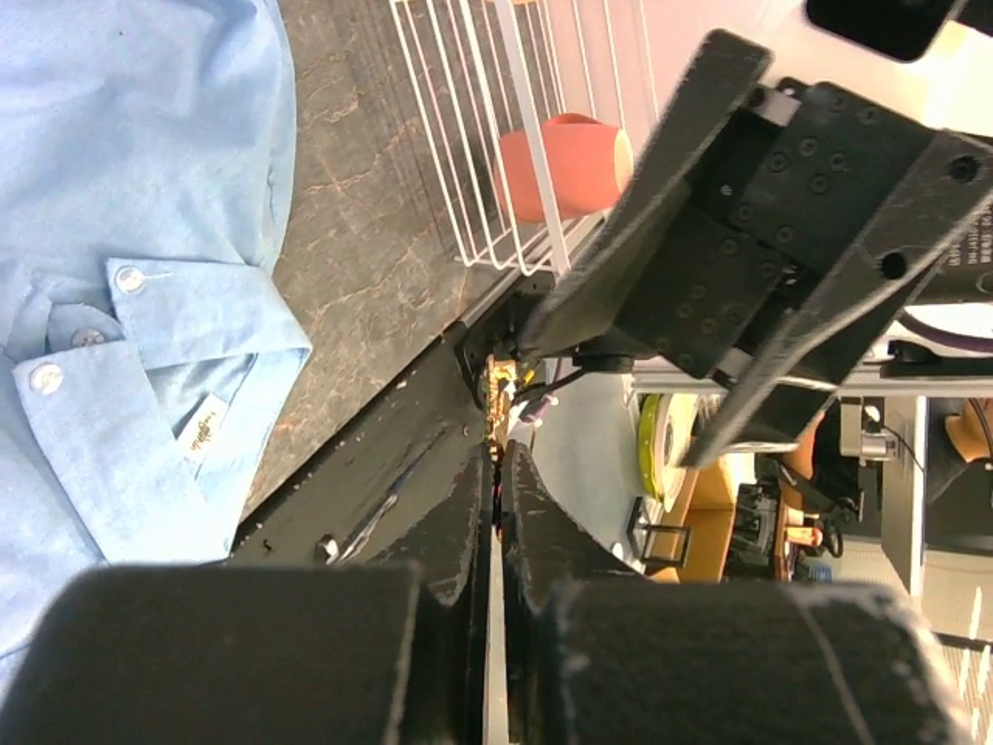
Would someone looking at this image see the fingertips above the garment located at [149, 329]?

No.

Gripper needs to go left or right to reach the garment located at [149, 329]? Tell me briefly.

I'd say left.

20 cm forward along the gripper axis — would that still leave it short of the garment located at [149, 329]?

No.

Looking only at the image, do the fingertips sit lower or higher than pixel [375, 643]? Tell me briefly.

The fingertips are higher in the image.

